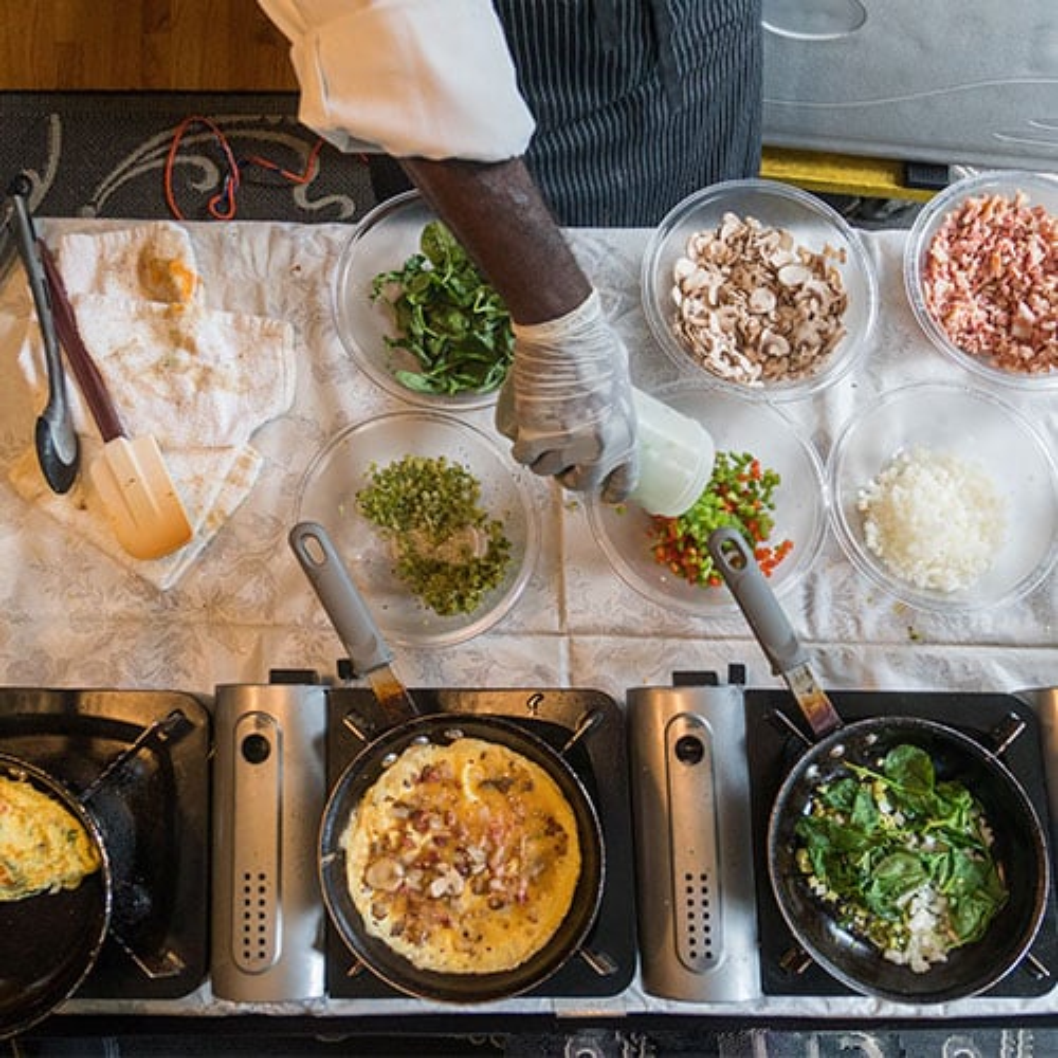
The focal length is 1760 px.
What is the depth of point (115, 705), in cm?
132.2
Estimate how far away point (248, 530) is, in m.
1.461
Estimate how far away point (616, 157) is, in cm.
151.0
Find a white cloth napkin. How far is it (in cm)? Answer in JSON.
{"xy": [163, 384], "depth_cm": 147.9}
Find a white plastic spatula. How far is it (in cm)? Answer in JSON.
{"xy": [121, 453], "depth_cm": 144.2}
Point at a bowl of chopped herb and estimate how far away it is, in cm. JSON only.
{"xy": [426, 523], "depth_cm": 144.2}
